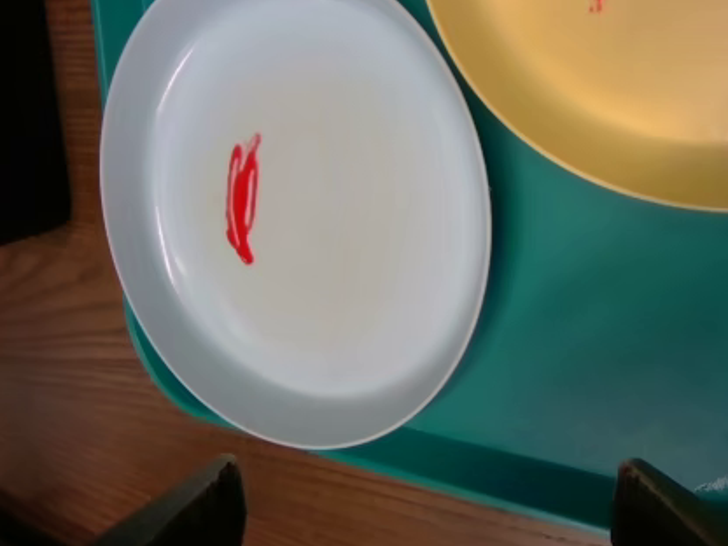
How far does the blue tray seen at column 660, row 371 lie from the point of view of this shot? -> roughly 17.2 cm
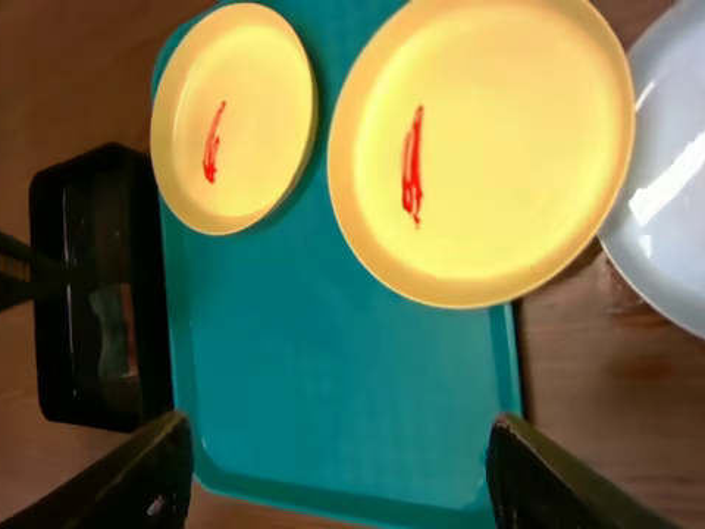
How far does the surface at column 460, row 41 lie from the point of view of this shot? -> roughly 29.2 cm
